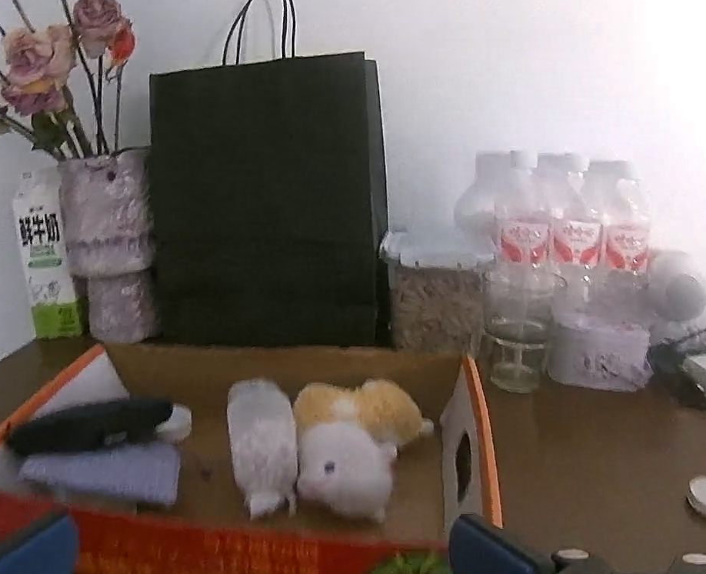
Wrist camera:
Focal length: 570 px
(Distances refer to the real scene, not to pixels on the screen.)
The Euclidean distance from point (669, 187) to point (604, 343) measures 23.3 cm.
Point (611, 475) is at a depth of 41.3 cm.
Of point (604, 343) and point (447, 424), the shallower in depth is point (447, 424).
